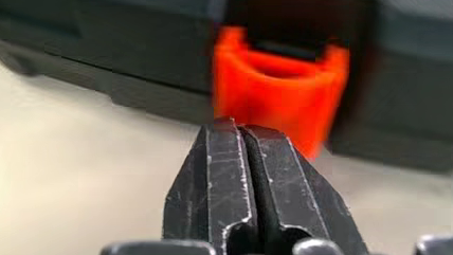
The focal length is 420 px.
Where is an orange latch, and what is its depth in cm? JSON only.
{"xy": [285, 94], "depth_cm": 9.1}
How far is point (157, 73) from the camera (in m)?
0.116
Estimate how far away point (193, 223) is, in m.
0.062
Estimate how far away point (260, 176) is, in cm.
7.1
